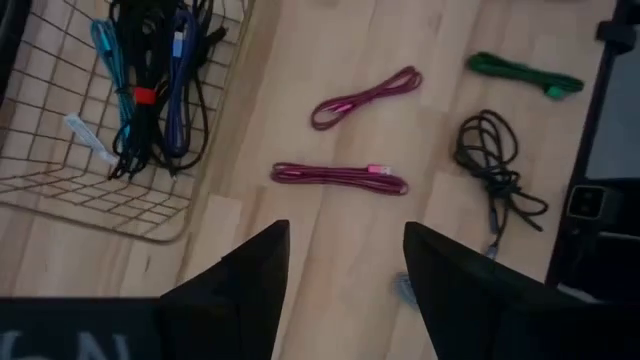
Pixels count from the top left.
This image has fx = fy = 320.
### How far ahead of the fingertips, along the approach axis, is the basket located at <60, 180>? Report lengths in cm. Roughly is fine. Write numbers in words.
twenty-six centimetres

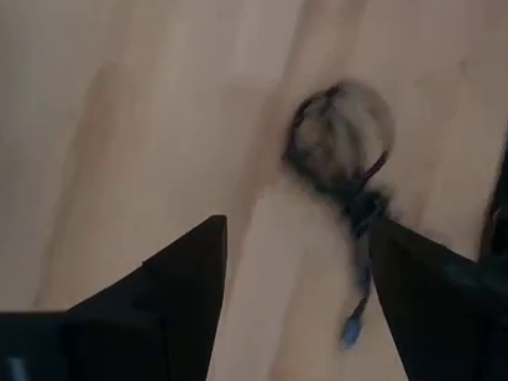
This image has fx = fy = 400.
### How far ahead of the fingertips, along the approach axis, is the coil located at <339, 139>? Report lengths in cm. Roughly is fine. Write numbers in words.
twenty-one centimetres

